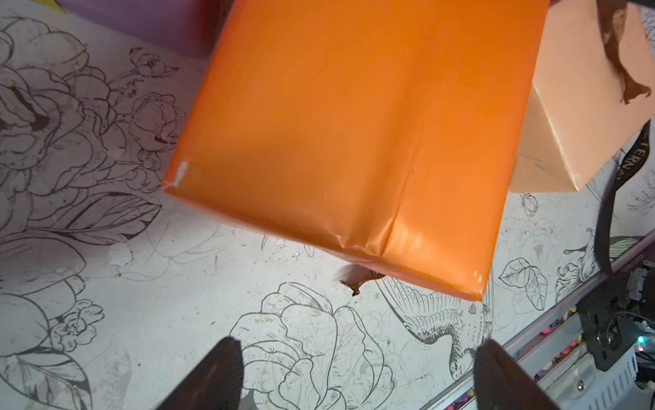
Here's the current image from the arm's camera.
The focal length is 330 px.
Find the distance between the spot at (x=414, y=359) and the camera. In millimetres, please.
about 268 millimetres

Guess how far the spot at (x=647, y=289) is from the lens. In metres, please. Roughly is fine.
about 0.33 metres

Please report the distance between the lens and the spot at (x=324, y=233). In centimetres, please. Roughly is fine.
about 12 centimetres

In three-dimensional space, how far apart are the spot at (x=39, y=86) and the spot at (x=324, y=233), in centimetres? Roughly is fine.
about 18 centimetres

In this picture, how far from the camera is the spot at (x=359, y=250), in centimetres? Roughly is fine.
about 13 centimetres

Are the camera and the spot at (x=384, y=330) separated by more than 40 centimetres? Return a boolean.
false

